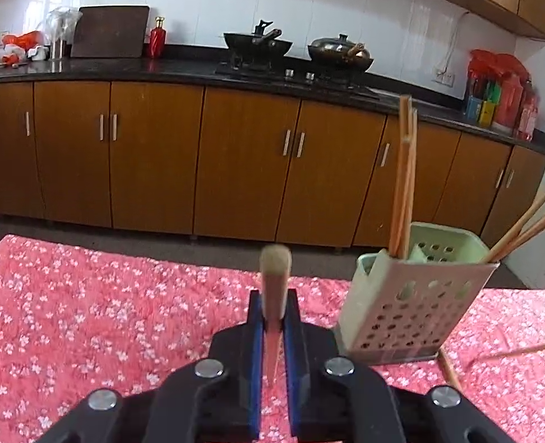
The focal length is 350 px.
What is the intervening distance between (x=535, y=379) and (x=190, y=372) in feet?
1.563

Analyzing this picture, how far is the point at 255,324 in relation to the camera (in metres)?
0.101

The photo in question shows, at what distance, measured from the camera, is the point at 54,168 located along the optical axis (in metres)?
1.301

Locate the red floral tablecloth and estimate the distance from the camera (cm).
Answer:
(50, 327), 29.5 cm

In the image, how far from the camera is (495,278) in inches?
67.85

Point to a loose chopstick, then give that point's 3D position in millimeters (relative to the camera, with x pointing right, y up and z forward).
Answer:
(449, 369), at (205, -172, 335)

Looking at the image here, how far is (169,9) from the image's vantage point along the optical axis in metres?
1.520

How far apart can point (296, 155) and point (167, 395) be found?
1384mm

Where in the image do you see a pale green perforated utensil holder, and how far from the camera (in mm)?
[415, 305], 296 mm

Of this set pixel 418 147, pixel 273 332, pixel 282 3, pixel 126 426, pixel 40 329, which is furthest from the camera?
pixel 282 3

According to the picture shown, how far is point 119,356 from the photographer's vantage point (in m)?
0.291

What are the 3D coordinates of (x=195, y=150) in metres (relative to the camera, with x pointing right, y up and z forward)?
(-0.309, 0.285, 1.350)

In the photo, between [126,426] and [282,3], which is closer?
[126,426]

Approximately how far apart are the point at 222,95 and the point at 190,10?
728 millimetres

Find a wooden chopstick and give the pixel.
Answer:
(276,282)

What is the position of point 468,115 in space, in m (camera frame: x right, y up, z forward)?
(1.189, 0.635, 1.779)

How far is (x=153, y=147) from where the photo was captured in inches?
52.05

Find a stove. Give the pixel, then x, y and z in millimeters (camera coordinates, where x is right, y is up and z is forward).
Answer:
[300, 77], at (126, 636, 1434)

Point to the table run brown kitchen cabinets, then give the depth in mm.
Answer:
(162, 153), 1338 mm

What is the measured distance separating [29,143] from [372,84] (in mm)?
1820

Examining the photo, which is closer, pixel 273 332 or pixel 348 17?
pixel 273 332

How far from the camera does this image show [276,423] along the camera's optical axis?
265mm

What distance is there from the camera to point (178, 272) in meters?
0.422
